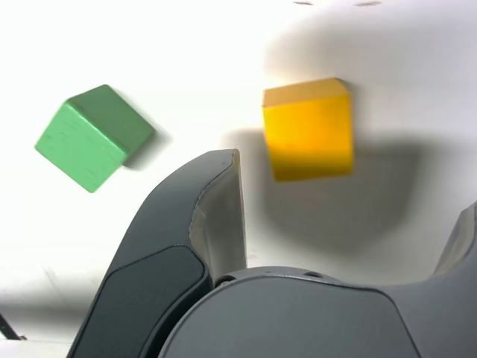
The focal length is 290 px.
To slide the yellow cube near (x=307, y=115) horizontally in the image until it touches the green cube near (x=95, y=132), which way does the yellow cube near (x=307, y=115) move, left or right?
Left
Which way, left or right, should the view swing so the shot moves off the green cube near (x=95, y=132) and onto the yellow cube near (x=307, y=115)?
Right
